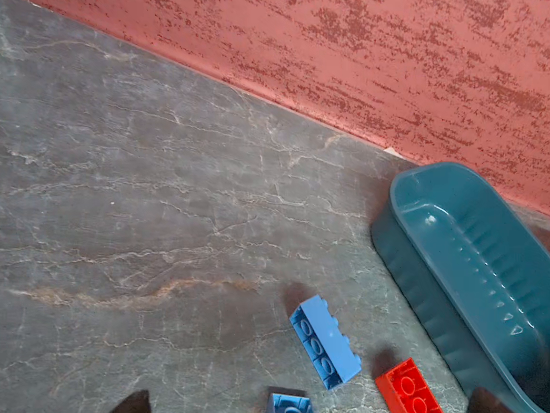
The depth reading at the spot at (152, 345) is 24cm.
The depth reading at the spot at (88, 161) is 32cm.
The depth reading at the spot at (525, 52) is 35cm.
